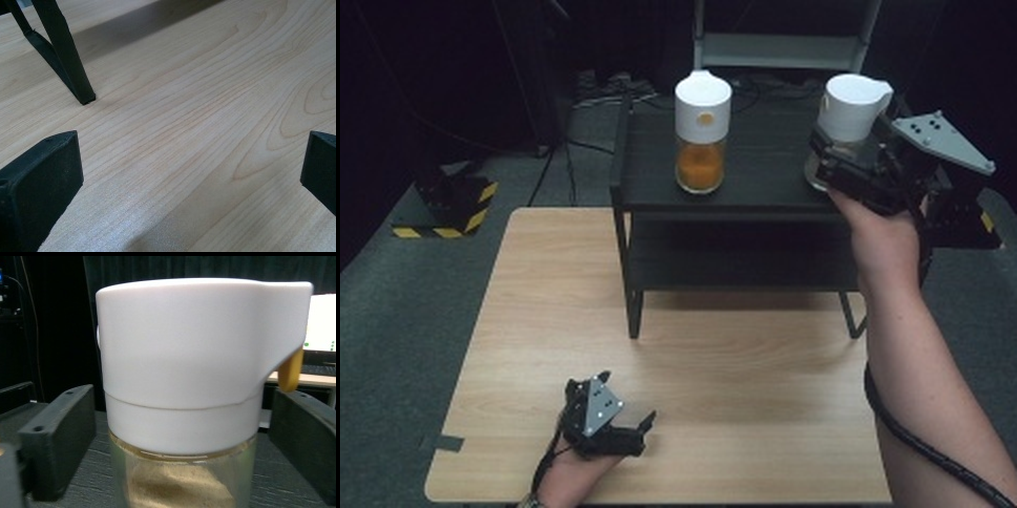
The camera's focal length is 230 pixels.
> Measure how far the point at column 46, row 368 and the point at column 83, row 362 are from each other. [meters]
About 0.2 m.
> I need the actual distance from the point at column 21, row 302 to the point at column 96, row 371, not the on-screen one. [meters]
About 0.5 m.
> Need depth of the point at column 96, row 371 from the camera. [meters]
About 1.3 m.
